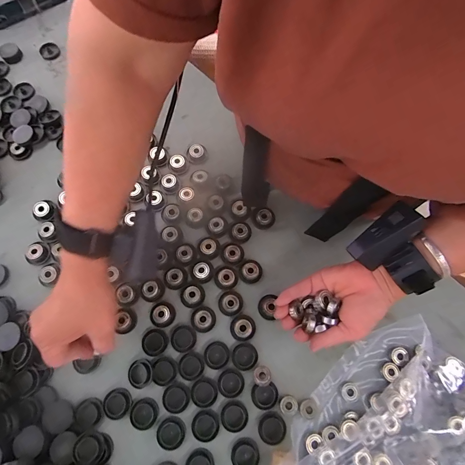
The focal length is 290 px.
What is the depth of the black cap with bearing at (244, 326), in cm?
36.4
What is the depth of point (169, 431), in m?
0.33
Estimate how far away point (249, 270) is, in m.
0.38
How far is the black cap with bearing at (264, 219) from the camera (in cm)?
40.9
